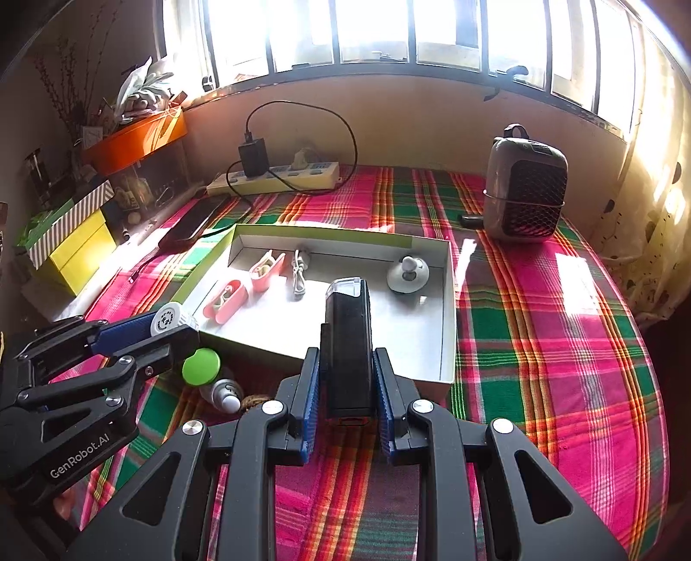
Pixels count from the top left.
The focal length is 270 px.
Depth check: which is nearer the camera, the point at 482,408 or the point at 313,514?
point at 313,514
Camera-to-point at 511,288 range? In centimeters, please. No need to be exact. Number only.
24
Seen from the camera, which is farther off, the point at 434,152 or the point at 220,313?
point at 434,152
